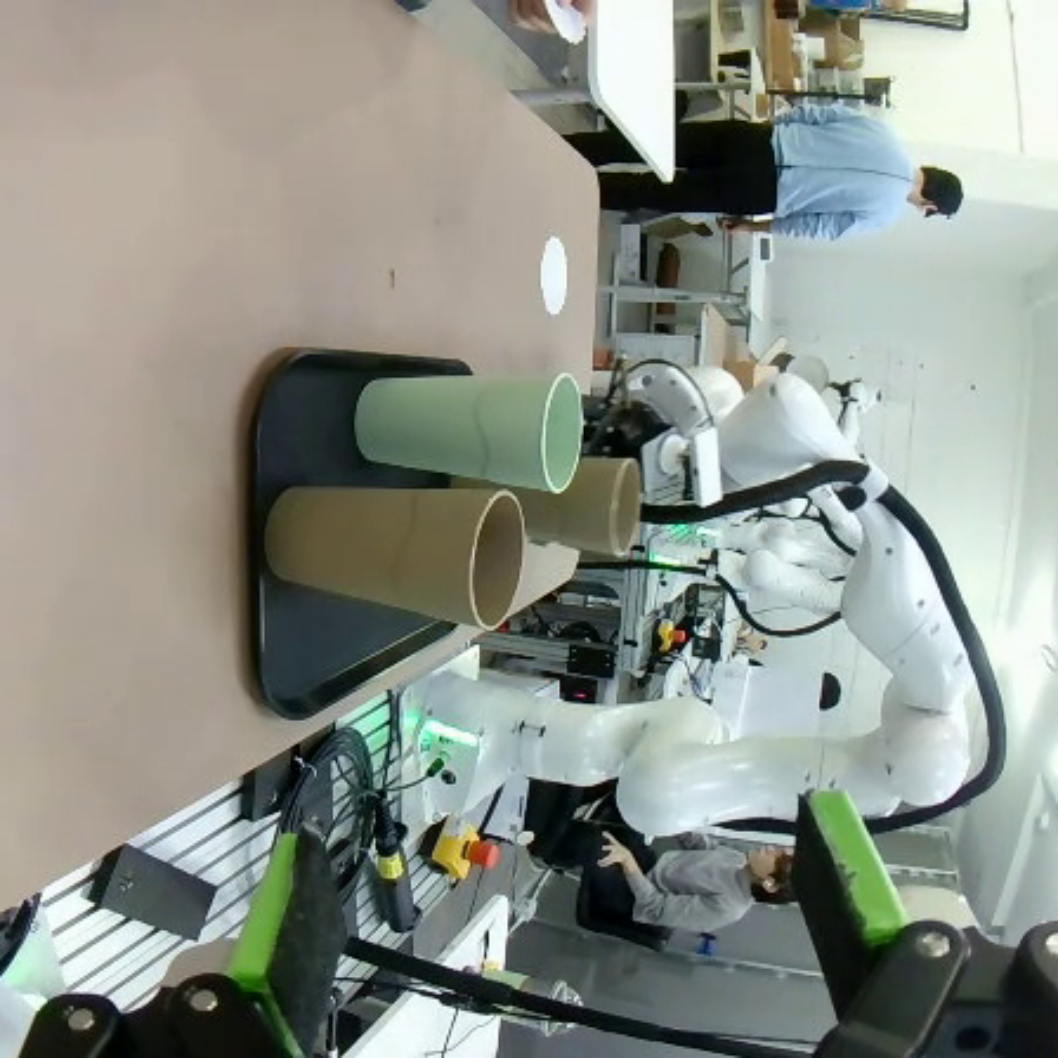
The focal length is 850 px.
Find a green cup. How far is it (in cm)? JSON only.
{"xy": [504, 430], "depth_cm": 58.4}
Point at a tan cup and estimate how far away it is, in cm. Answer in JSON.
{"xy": [438, 553], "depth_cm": 49.8}
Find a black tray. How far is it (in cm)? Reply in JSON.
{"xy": [322, 643], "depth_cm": 64.1}
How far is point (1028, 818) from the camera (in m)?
3.91
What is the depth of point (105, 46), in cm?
35.1
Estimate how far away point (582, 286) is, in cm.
111.3
